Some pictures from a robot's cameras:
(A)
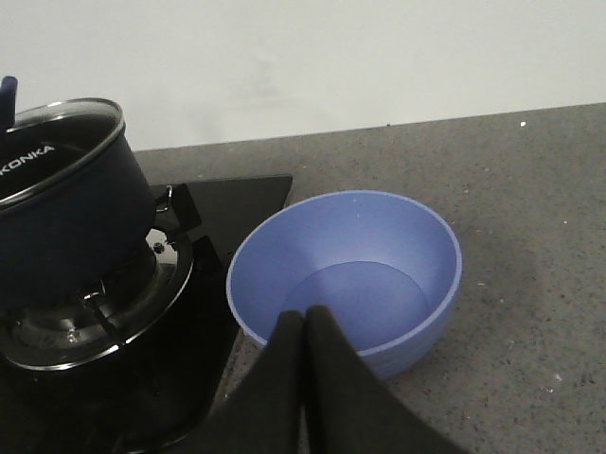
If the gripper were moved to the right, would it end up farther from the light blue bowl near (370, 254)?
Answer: no
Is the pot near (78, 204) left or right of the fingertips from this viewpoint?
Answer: left
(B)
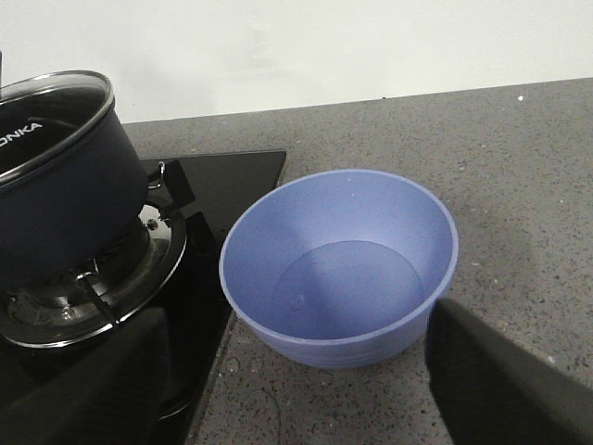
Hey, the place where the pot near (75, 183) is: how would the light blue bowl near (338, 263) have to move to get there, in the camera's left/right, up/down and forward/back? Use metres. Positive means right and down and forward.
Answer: -0.178, -0.059, -0.046
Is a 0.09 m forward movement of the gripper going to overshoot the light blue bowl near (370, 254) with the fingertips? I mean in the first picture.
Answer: no
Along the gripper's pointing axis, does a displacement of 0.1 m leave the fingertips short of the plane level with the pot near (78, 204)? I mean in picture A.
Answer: yes
